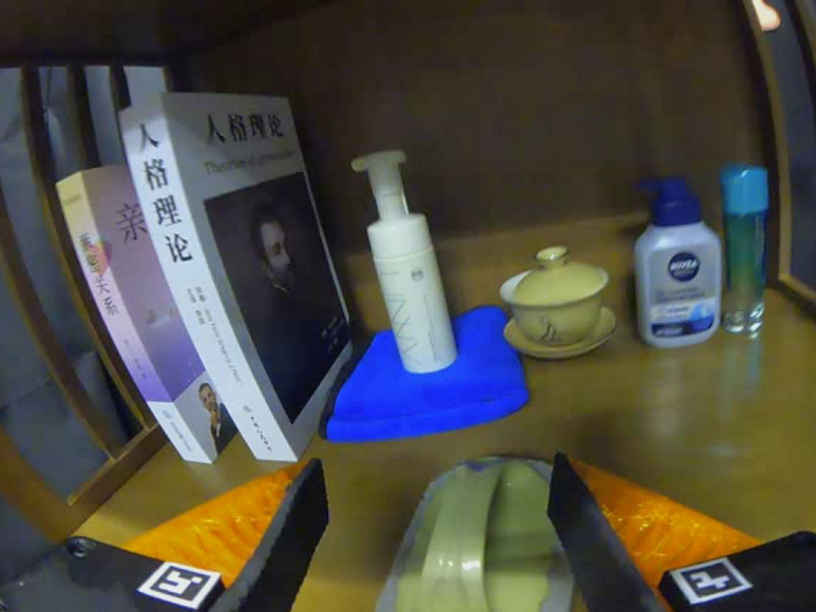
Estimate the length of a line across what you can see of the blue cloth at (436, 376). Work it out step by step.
Real size ≈ 12.7 cm
Endpoints: (336, 403), (518, 355)
Size in pixels = √((518 − 336)² + (403 − 355)²) = 188 px
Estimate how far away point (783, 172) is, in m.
0.304
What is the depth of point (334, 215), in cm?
40.6
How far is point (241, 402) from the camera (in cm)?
25.9
